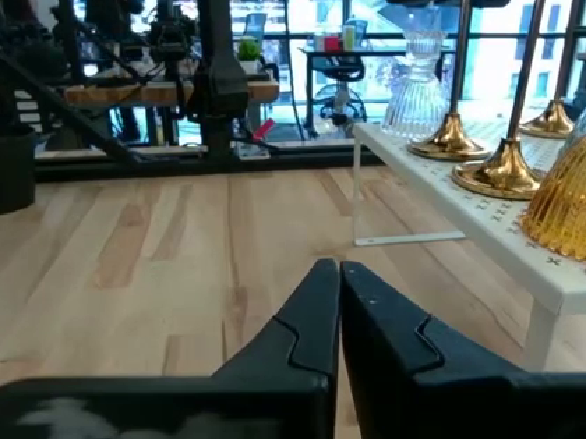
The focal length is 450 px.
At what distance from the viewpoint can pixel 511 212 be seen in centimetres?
24.8

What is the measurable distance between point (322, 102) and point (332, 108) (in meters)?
0.082

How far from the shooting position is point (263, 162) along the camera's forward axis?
752 mm

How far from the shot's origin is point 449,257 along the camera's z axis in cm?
48.2

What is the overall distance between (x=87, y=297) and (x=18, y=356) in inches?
3.22

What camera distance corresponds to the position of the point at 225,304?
41.0 centimetres

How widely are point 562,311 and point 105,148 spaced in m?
0.695

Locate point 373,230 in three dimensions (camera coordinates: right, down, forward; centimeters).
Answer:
(9.7, 1.3, 54.4)

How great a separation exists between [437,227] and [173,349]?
34.5cm

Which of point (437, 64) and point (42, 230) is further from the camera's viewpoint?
point (42, 230)

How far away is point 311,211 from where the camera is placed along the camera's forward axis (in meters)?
0.600

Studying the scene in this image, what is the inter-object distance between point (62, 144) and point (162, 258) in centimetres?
46.0

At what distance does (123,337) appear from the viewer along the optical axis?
36.8cm

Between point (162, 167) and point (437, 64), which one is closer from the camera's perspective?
point (437, 64)

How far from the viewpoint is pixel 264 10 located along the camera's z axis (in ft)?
10.245

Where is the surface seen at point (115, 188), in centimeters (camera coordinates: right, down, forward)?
(-26.7, -4.7, 68.2)

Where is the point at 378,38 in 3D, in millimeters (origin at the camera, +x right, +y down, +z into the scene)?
(618, -1307, 3188)

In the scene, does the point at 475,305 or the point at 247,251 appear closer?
the point at 475,305

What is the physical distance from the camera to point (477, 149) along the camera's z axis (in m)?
0.343

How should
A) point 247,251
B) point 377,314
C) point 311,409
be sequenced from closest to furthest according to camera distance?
point 311,409 → point 377,314 → point 247,251

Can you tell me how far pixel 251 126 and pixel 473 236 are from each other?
25.28 inches

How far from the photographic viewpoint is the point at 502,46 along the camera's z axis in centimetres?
340.8

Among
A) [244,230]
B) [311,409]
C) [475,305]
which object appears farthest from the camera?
[244,230]
